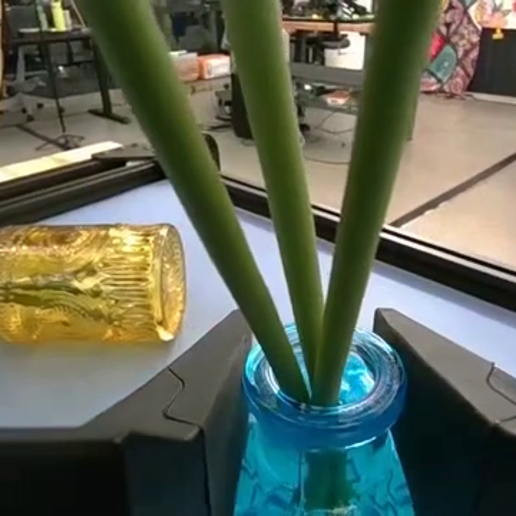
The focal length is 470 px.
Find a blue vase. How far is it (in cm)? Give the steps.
Position in the image: (318, 446)
Endpoints: (250, 422), (394, 422)
Span in the image = 394 − 250 = 144 px
Real span ≈ 2.6 cm
Depth = focal length × real span ÷ span in the image = 470 × 2.6 ÷ 144 = 8.5 cm
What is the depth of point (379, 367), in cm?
8.6
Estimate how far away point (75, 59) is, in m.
4.129
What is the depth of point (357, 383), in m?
0.083
